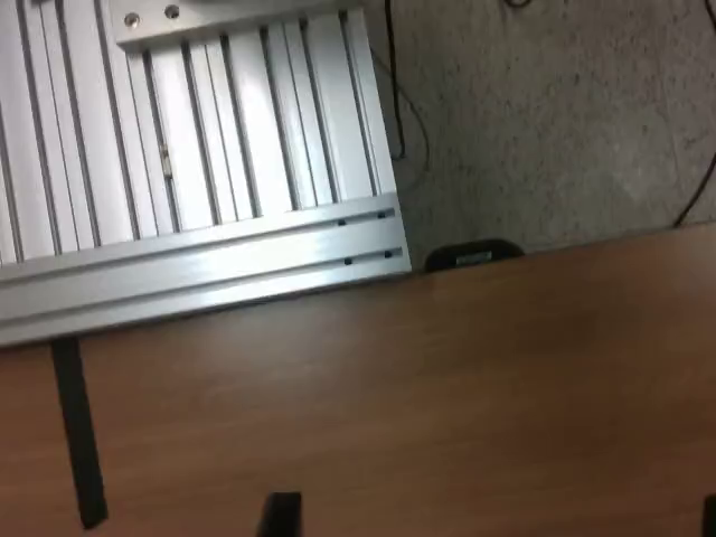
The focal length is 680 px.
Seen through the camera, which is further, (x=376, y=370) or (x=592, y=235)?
(x=592, y=235)

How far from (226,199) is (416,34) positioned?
91.9cm

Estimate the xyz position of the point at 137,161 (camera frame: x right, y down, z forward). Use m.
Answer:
(-0.165, -0.082, 0.515)

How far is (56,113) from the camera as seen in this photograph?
20.56 inches

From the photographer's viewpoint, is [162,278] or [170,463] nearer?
[162,278]

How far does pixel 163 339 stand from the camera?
0.561 m

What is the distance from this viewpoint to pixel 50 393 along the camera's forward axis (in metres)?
0.566

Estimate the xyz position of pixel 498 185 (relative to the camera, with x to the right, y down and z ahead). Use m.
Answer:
(0.265, -0.160, 1.283)

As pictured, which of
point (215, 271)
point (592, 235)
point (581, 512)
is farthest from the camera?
point (592, 235)

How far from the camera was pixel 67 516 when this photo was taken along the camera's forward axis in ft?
1.839

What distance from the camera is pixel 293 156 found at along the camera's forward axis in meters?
0.511

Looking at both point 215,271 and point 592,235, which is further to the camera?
point 592,235

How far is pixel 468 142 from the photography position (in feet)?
4.237

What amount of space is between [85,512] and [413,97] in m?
0.969

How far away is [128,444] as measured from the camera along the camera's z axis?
1.836 feet

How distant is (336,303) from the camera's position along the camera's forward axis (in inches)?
21.82

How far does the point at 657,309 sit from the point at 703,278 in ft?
0.139

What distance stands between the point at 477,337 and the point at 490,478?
0.361ft

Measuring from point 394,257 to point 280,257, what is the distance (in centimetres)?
8.3

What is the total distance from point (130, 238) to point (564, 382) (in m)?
0.351

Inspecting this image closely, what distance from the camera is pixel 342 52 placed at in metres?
0.506

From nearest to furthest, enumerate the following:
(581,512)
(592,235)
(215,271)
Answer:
(215,271) → (581,512) → (592,235)

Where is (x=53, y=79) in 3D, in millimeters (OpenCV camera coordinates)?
(-230, -144, 523)
